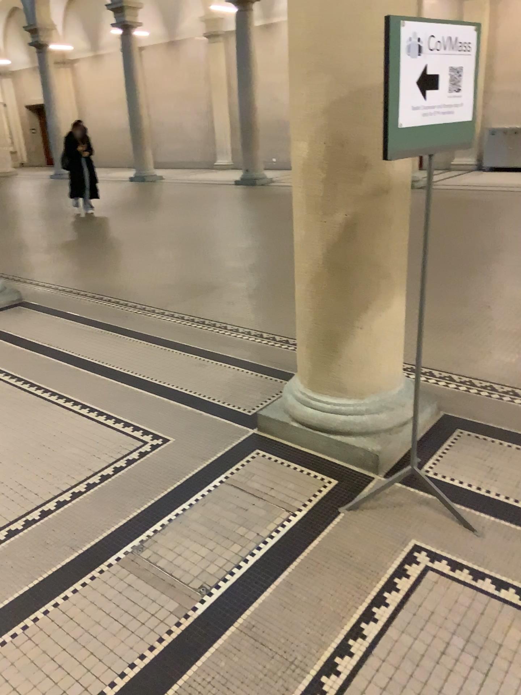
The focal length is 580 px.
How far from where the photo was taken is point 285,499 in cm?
252

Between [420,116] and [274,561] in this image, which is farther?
[274,561]

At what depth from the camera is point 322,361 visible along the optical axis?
9.16ft

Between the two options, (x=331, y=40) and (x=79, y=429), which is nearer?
(x=331, y=40)

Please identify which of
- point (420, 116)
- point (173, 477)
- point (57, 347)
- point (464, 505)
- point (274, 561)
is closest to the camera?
point (420, 116)

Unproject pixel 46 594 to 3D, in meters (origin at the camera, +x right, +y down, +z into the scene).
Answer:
(-0.77, 0.91, 2.06)

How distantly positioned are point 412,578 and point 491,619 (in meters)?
0.28

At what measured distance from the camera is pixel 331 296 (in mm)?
2639

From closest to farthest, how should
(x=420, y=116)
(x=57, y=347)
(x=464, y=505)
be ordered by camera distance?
1. (x=420, y=116)
2. (x=464, y=505)
3. (x=57, y=347)

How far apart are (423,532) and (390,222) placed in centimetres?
132

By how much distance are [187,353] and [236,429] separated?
1184mm

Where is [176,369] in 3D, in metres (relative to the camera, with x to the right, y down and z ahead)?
(-0.56, 0.20, 3.90)

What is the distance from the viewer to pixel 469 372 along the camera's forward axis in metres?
3.62

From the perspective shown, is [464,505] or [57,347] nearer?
[464,505]

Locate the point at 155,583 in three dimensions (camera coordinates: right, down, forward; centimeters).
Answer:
(-38, 89, 209)

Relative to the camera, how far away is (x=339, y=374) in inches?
109

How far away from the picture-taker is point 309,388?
2873mm

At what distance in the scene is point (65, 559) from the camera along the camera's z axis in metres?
2.23

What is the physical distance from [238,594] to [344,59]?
2.06m

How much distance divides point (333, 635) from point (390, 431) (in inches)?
45.1

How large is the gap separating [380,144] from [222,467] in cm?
161

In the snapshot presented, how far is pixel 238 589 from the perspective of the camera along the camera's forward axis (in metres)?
2.04

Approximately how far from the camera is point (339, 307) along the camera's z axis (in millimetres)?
2641
